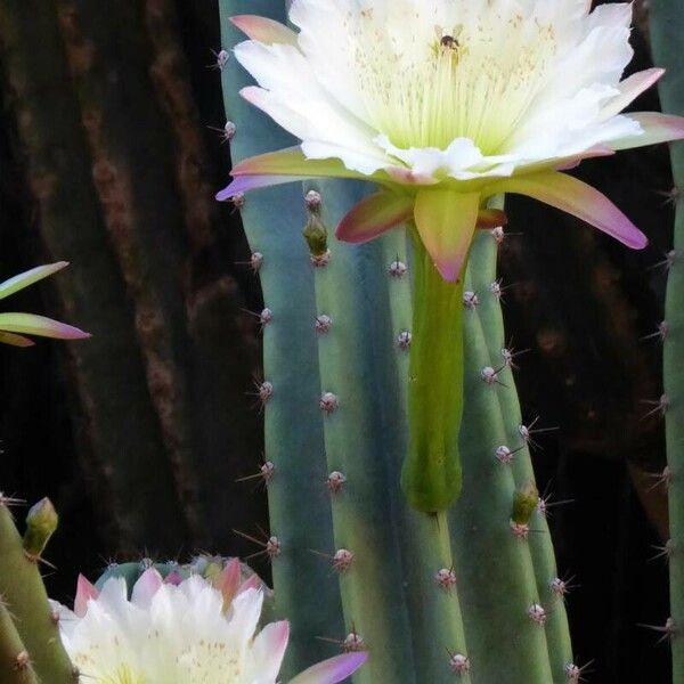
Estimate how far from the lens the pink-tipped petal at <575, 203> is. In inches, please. Around 19.2 inches
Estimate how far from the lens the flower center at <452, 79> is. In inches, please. Around 20.6 inches
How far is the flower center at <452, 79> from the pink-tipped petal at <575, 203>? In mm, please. Around 68 millimetres
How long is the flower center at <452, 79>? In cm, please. Around 6.2 centimetres
